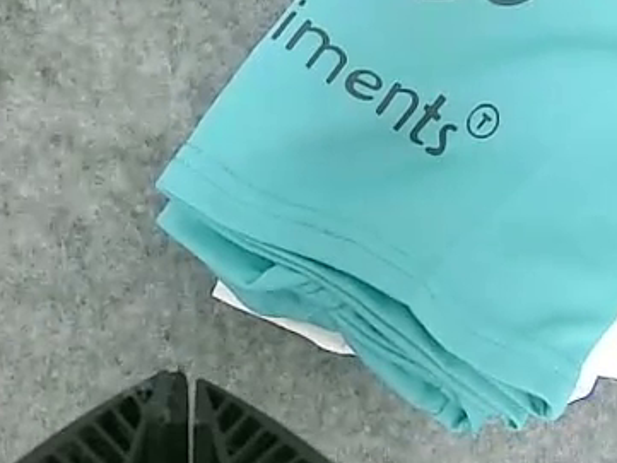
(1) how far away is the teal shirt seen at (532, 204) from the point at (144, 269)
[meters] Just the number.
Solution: 0.137
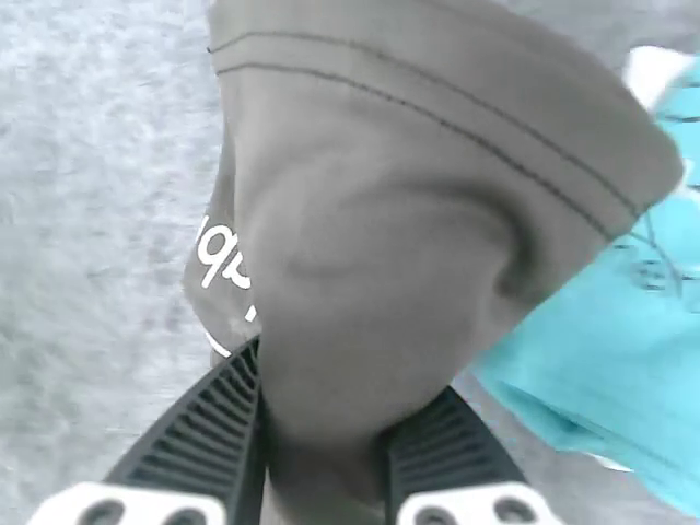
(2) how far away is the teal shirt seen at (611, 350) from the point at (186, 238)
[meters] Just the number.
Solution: 0.204
